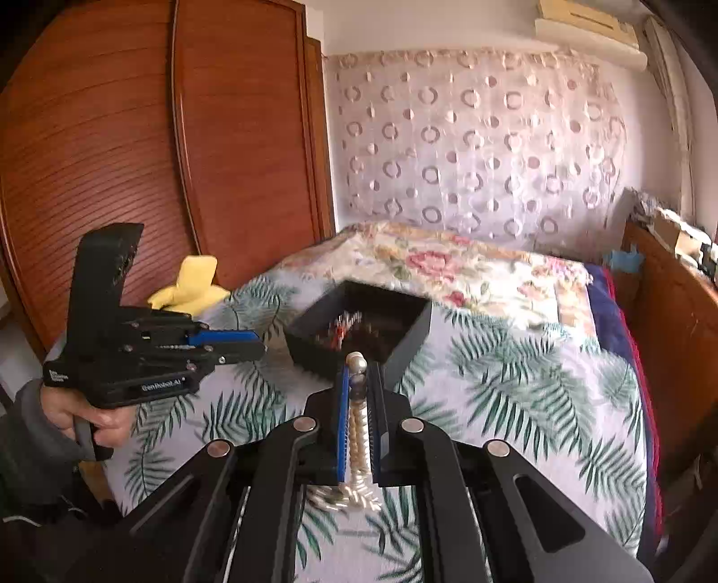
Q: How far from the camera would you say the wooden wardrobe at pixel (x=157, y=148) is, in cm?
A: ~63.2 cm
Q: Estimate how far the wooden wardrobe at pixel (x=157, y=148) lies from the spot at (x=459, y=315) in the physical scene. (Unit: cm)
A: ~100.4 cm
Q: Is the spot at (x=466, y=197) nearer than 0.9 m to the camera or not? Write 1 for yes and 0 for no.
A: 0
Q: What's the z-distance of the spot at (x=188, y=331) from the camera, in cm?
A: ~20.3 cm
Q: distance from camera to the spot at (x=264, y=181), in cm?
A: ~108.3 cm
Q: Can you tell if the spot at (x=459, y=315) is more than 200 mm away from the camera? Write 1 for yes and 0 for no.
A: 1
